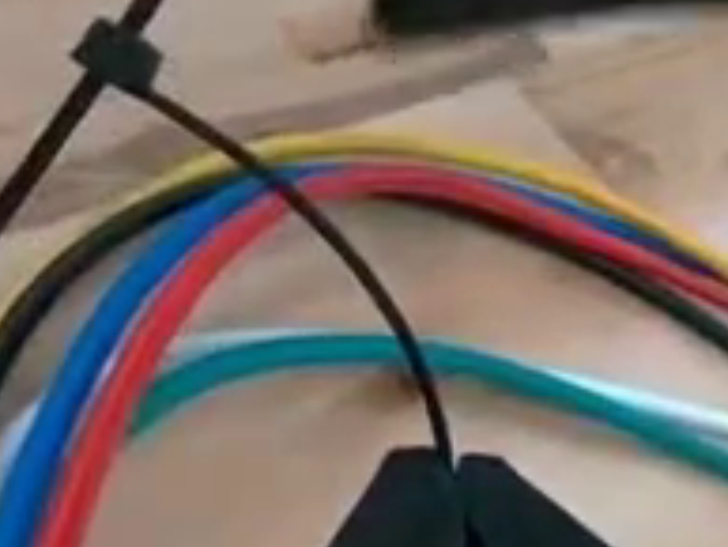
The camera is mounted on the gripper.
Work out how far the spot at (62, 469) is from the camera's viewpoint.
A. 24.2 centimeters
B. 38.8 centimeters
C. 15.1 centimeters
C
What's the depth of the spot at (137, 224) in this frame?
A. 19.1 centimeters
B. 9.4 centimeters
A
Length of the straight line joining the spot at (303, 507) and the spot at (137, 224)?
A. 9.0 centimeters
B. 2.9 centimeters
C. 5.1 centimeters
C
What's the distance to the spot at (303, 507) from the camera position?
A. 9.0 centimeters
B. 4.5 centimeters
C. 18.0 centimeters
C
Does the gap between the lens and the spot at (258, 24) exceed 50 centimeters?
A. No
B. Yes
A
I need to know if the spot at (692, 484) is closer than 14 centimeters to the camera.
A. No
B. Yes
A
